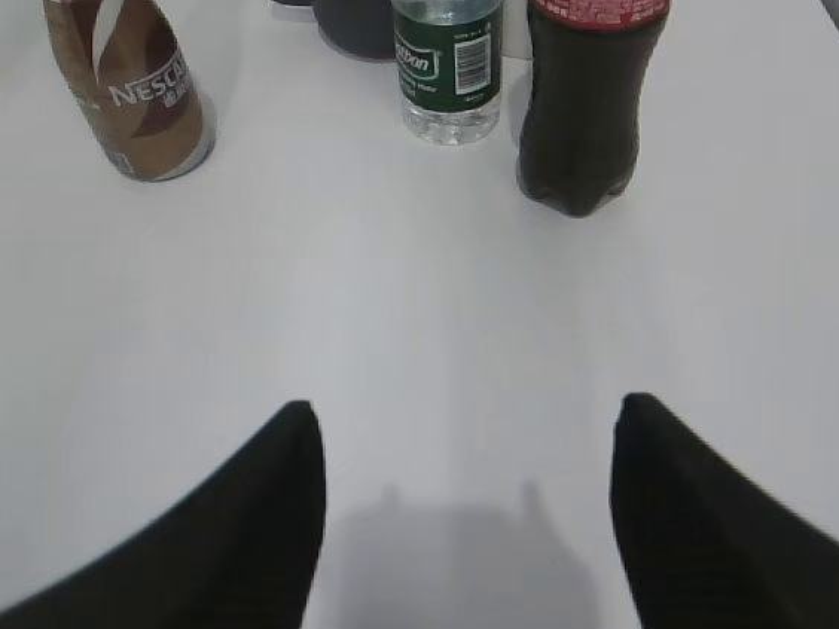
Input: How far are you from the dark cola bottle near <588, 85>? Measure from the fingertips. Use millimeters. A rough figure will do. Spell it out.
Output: two hundred twenty-three millimetres
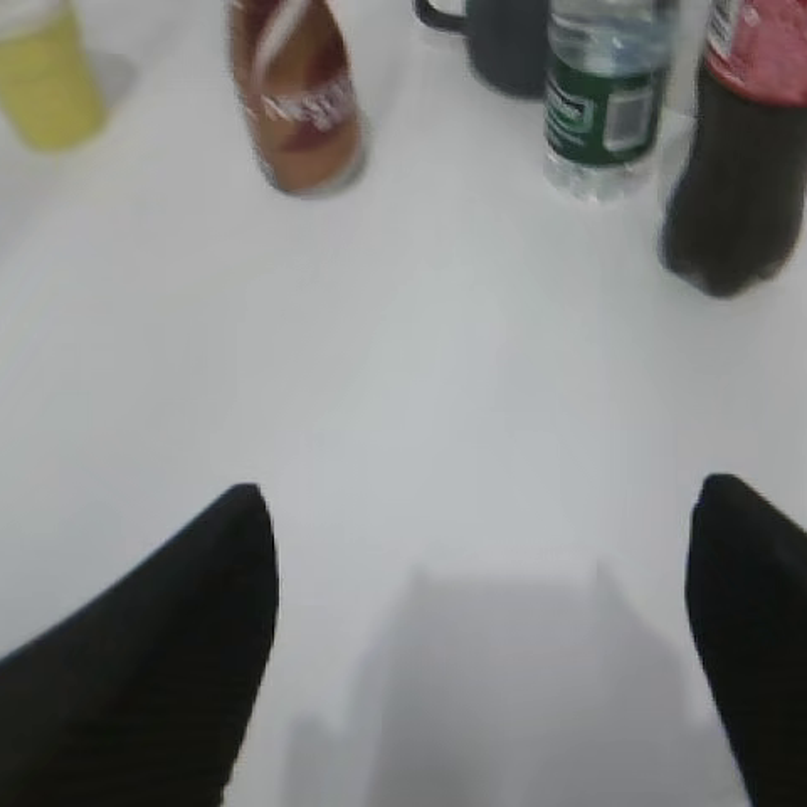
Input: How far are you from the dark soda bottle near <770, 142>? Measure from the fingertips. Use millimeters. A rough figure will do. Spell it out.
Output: two hundred twenty-five millimetres
